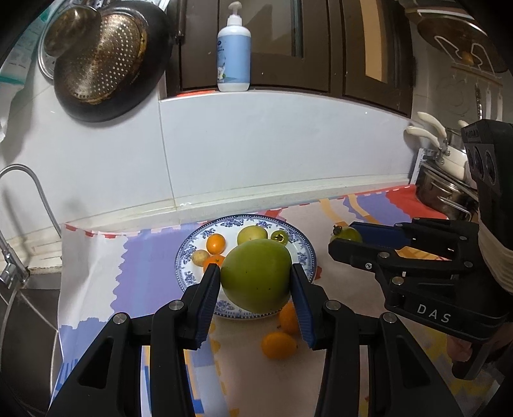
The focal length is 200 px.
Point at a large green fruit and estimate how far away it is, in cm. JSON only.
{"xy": [256, 276], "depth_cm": 10.1}
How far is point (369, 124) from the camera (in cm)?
38.1
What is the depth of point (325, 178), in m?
0.434
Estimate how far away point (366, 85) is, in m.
0.381
